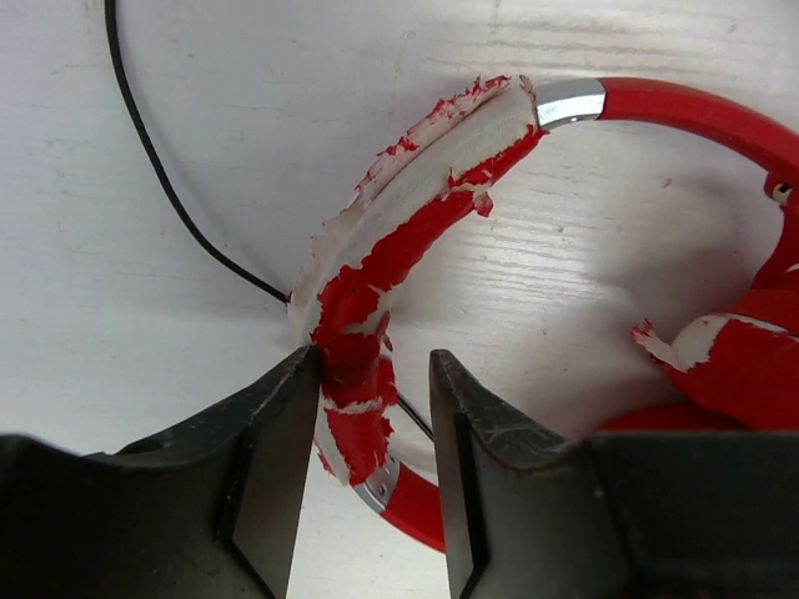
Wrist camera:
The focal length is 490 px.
<question>On the screen, to get to the worn red-and-white headband seen at x=412, y=201, which vertical direction does the ear cup seen at x=737, y=367 need to take?</question>
<answer>up</answer>
<question>Find the worn red-and-white headband seen at x=412, y=201 in the image. Is the ear cup seen at x=737, y=367 to the right or left of it?</question>
<answer>right</answer>
<question>Does a 2.7 cm forward stroke of the gripper leave the fingertips short of the worn red-and-white headband seen at x=412, y=201? Write 1 for yes and 0 for no.</question>
<answer>0</answer>
